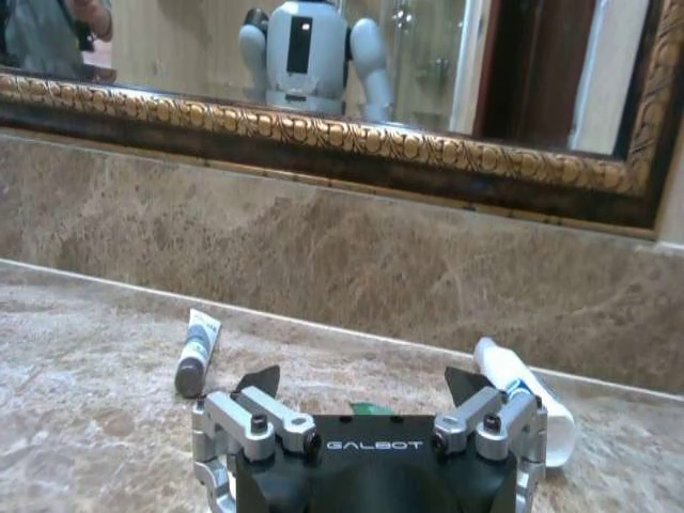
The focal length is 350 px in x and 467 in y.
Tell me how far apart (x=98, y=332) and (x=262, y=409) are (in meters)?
0.29

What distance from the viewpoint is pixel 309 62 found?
45.39 inches

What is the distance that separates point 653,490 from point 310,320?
1.060 feet

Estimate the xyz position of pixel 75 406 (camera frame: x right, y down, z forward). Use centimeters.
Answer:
(-19.8, 7.8, 25.4)

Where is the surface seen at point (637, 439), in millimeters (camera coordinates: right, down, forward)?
(260, 116, 307)

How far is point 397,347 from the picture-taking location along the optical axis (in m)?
0.39

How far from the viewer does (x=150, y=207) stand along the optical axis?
0.42m

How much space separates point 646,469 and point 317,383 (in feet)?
0.89

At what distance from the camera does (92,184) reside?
42.2 centimetres

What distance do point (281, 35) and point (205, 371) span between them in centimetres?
109.4

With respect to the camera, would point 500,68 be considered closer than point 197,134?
No

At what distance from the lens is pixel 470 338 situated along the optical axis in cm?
39.6

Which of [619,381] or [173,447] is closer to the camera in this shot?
[173,447]

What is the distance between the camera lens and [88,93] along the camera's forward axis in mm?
394

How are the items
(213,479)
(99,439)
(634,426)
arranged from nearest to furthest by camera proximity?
1. (213,479)
2. (99,439)
3. (634,426)

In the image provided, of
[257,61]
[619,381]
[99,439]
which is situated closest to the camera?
[99,439]

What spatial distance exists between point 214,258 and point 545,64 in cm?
120.9

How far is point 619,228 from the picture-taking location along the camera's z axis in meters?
0.36

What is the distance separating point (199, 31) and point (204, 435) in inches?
119.84

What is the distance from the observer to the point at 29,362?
0.29 m

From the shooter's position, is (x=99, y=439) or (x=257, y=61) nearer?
(x=99, y=439)

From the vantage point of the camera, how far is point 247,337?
37.2 centimetres

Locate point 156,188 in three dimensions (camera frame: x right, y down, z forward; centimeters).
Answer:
(-22.4, -6.9, 41.2)
